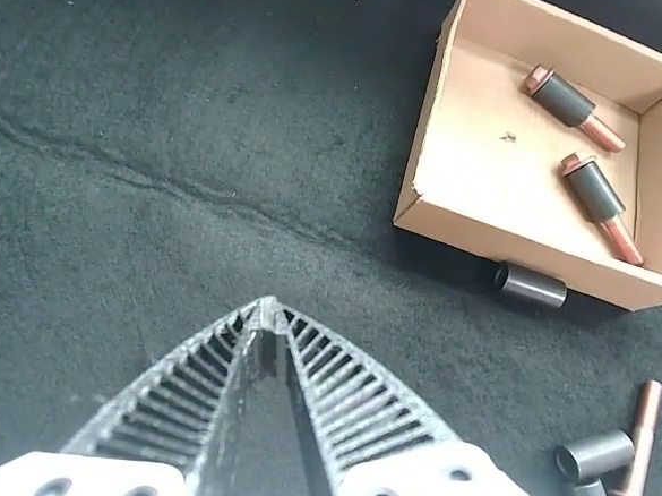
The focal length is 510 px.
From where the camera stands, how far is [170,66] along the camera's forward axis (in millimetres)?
271

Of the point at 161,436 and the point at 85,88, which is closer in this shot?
the point at 161,436

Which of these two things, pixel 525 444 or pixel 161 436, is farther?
pixel 525 444

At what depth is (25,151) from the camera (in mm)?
240

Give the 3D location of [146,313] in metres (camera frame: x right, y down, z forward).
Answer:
(-0.082, 0.029, 0.229)

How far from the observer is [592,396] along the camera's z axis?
0.875 ft

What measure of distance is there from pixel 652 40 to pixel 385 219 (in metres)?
0.245

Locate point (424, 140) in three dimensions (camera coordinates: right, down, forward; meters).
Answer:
(0.045, -0.052, 0.249)

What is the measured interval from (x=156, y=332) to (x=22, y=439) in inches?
2.55

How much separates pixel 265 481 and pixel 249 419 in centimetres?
2.5

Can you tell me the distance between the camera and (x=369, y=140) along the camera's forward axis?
0.285 meters

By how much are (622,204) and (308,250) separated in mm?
187

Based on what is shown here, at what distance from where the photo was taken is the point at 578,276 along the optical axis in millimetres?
257

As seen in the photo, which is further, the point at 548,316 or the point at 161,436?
the point at 548,316

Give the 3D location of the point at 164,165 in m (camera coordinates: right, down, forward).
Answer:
(-0.083, -0.041, 0.253)

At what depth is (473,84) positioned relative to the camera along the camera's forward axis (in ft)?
0.987

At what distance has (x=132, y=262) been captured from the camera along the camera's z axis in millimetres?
235

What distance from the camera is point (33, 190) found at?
23.6 cm

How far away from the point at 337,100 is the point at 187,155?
0.298 ft

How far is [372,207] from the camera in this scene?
27.1 cm

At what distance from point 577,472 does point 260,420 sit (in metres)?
0.149
